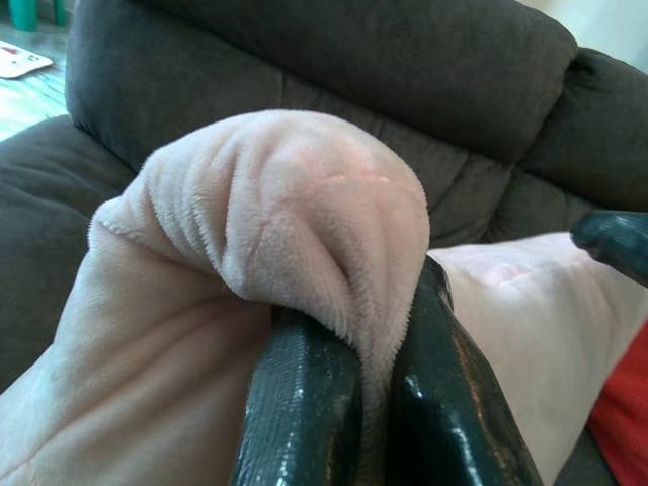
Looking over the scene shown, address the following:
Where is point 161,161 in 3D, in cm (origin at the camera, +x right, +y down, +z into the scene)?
(-3.5, -1.6, 8.5)

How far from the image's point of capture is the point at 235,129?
7.6 centimetres

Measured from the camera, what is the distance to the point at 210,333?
99mm

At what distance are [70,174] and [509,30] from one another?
59.3 centimetres

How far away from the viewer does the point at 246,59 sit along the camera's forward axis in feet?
1.765

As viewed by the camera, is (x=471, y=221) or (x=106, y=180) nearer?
(x=106, y=180)

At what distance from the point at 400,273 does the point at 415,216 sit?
0.037 feet

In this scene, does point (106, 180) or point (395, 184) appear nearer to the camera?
point (395, 184)

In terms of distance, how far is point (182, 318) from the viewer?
0.320 feet

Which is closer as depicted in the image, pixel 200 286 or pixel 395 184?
pixel 395 184

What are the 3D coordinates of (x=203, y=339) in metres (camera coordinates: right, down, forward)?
(-0.030, 0.024, 0.098)

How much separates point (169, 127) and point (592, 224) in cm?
48.8

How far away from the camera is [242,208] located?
0.213 feet

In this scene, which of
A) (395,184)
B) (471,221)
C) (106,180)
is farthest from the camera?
(471,221)

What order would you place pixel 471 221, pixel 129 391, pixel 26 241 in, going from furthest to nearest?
1. pixel 471 221
2. pixel 26 241
3. pixel 129 391

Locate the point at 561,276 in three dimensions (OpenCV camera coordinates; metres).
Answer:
(0.102, 0.017, 0.177)

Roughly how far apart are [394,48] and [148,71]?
0.315 meters

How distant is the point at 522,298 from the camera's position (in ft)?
0.483

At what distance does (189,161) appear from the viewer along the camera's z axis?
0.077 metres

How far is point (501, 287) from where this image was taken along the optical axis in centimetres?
14.5

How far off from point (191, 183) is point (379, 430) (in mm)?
52

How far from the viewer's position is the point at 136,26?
50.7 centimetres
